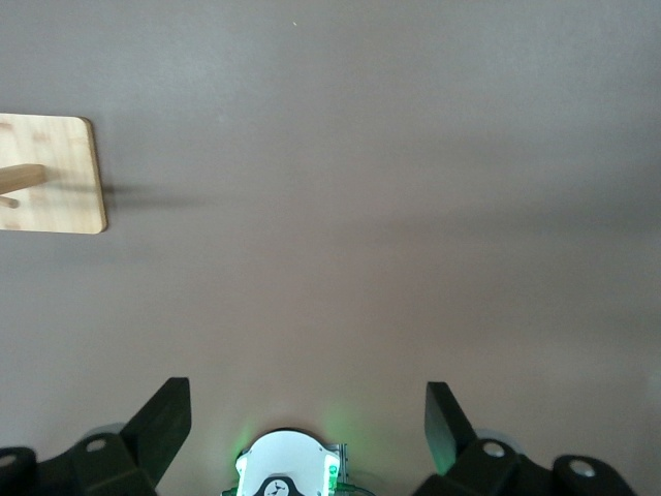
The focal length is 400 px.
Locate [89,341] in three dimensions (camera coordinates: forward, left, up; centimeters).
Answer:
(64.3, 39.6, -14.4)

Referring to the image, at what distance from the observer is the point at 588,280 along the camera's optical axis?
601 mm

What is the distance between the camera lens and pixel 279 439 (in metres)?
0.693

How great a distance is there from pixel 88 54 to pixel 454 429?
598 millimetres

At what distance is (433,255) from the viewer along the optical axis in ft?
1.933

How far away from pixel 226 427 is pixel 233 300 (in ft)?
0.827

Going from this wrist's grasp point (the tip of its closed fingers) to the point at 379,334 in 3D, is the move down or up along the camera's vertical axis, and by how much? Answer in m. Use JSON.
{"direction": "down", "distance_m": 0.067}

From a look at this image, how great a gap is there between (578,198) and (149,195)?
1.986ft

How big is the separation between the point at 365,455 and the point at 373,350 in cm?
22.2

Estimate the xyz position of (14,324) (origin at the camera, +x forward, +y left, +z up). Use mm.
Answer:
(634, 509, -116)

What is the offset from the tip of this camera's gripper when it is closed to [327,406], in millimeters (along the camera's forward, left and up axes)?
(520, 0, -202)

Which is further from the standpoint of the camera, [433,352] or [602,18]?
[433,352]

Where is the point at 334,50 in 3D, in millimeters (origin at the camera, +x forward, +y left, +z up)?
(498, 0, 253)

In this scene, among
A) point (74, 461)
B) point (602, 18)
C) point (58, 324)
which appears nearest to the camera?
point (74, 461)

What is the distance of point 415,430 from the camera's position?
0.700 m

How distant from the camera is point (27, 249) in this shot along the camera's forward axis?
23.24 inches

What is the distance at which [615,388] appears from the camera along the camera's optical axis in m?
0.667

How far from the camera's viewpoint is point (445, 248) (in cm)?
58.5

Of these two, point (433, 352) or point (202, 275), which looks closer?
point (202, 275)

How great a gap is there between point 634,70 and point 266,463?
0.781 meters

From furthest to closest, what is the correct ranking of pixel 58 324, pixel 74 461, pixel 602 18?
pixel 58 324, pixel 602 18, pixel 74 461

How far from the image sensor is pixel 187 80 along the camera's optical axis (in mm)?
510

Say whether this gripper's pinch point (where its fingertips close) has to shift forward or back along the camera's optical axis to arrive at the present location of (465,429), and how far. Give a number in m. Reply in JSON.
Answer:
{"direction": "back", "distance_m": 0.047}

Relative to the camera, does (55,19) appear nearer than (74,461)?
No

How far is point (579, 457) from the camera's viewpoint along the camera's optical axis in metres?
0.101

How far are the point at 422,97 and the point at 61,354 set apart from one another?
27.06 inches

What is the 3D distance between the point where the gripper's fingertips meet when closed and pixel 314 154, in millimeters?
425
